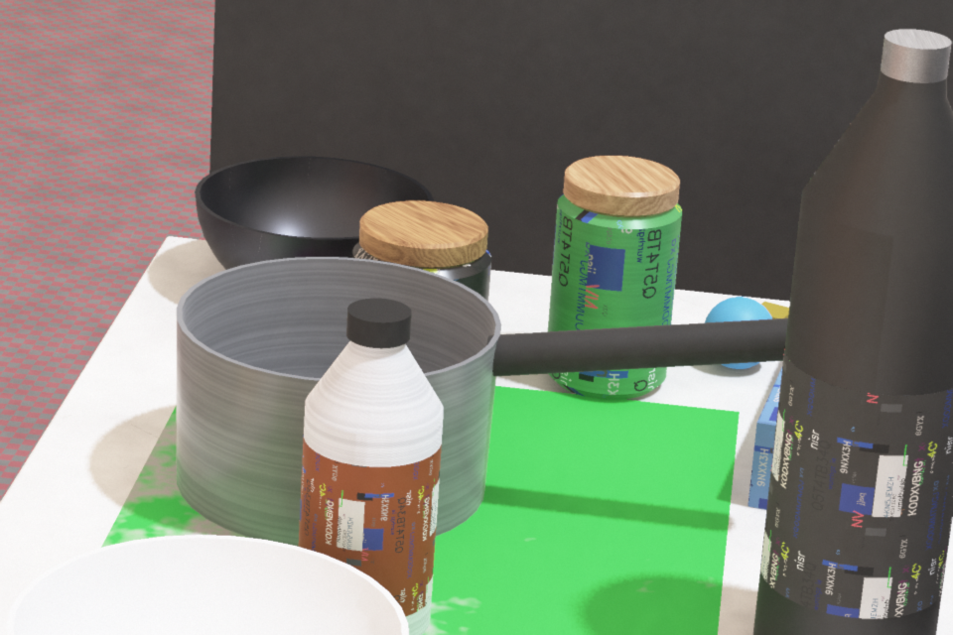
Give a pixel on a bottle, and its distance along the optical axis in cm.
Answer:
(375, 459), 140.8 cm

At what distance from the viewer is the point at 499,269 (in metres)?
2.116

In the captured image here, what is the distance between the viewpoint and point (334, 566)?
140.1 cm

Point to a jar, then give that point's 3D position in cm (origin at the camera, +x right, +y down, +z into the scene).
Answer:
[614, 261], at (7.8, -3.1, 169.8)

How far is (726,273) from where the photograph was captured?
6.876 feet

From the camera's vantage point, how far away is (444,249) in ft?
5.529

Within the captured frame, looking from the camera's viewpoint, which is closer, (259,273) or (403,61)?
(259,273)

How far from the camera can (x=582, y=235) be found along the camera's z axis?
5.578ft

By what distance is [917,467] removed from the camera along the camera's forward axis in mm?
1396

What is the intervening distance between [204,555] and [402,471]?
101 mm

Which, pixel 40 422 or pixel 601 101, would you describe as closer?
pixel 601 101

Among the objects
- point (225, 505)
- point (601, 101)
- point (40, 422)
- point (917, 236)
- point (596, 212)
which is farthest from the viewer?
point (40, 422)

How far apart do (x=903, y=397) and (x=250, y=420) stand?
34.0cm

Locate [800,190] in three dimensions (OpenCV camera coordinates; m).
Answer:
(0.222, -0.087, 2.067)

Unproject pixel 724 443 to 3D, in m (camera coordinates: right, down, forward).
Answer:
(0.139, 0.070, 1.692)

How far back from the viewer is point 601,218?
1.694 metres

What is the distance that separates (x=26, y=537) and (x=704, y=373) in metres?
0.447

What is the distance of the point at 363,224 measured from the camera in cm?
170.8

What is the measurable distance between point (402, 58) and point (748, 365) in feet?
1.350
